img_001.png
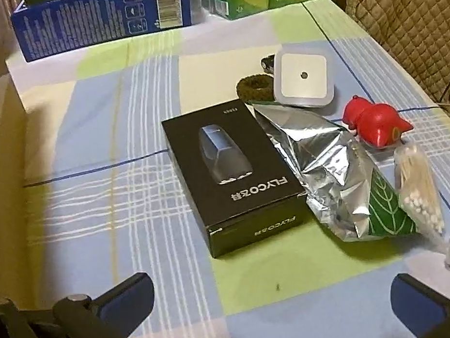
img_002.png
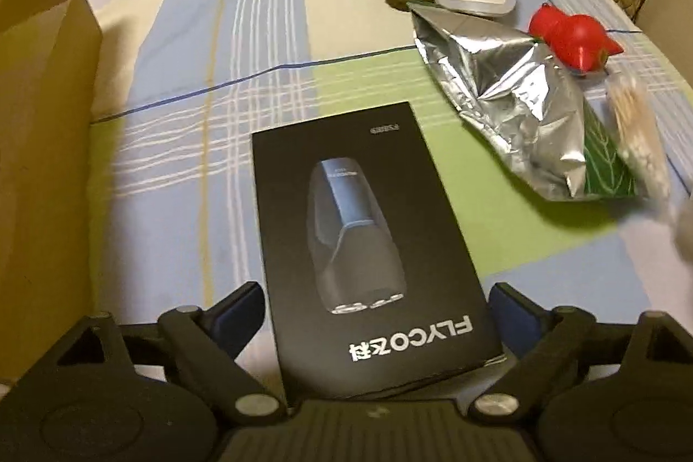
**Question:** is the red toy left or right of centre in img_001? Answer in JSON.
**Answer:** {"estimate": "right"}

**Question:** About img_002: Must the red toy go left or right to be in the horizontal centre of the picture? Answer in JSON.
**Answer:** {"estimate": "left"}

